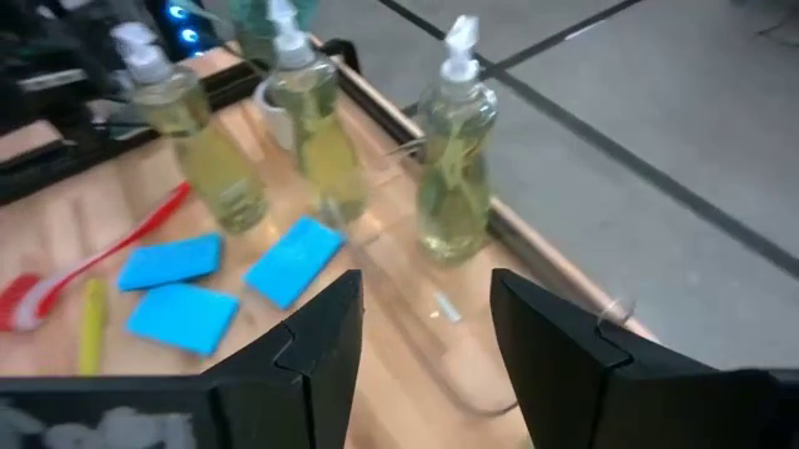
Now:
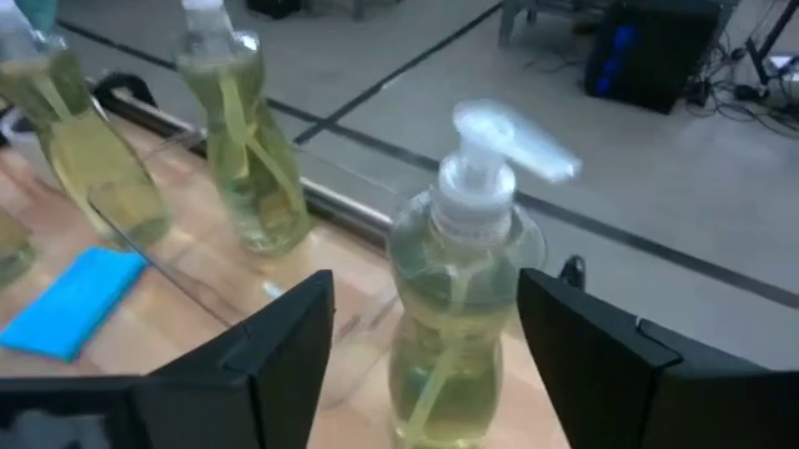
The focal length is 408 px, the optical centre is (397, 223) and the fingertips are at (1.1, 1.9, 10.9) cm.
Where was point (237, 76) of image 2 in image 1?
[465, 138]
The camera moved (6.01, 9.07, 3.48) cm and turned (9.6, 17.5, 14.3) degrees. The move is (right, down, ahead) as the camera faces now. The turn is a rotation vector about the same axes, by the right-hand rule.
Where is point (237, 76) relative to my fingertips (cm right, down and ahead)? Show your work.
Match in image 1: (465, 138)
Lens distortion: small
Corrected for the turn = (465, 138) rotated by (-9.6, -17.5, -14.3) degrees = (326, 209)
Shift in y = 209 - 76 = 133 px
Pixels from centre = 209 - 223 = -14 px
Depth = (focal length * move down - pixels from centre * move ahead) / shift = (408 * 9.07 - (-14) * 3.48) / 133 = (3700.56 - (-48.72)) / 133 = 3749.28 / 133 = 28.2 cm
Right of the camera ~ -11.2 cm
Down from the camera ~ -10.3 cm
From the fingertips = (right, down, depth) - fingertips = (-11.2, -10.3, 28.2) - (1.1, 1.9, 10.9) = (-12.3, -12.2, 17.3) cm
If I closed now, would that point be between the fingertips? no
